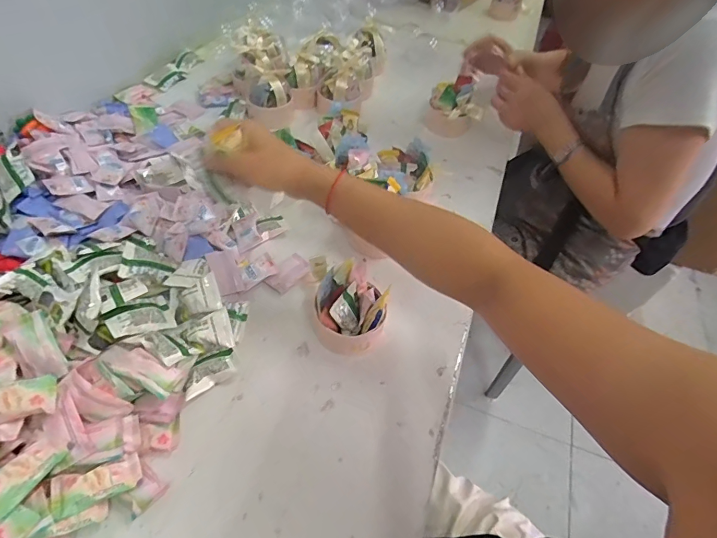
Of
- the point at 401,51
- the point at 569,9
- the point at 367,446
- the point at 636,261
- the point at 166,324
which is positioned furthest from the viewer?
the point at 401,51

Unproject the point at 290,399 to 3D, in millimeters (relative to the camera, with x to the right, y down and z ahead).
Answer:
(-73, 139, 440)

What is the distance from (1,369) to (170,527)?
204 mm

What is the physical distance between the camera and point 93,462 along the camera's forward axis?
0.362 metres

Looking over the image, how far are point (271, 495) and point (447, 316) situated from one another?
28.3 centimetres

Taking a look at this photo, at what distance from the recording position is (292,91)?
0.771 metres

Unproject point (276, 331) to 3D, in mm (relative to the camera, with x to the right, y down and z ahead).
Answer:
(-96, 73, 486)

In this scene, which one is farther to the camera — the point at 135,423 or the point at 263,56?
the point at 263,56

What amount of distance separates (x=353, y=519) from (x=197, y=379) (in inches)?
8.07

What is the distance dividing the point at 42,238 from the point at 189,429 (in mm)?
312

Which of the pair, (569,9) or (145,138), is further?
(569,9)

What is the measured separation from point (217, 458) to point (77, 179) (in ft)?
1.415

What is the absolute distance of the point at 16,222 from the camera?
0.514 meters

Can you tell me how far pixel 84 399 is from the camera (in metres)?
0.379

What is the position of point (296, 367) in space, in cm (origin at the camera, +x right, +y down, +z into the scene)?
(-7.0, 11.1, 46.3)

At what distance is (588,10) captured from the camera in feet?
2.260

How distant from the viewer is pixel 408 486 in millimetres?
397

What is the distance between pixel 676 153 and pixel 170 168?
2.333 feet

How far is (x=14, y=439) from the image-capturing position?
1.151ft

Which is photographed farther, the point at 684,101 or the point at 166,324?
the point at 684,101

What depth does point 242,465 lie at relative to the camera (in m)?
0.396

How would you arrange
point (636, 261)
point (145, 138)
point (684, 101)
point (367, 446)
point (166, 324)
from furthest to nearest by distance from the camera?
point (636, 261)
point (145, 138)
point (684, 101)
point (166, 324)
point (367, 446)

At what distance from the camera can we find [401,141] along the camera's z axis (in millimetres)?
775
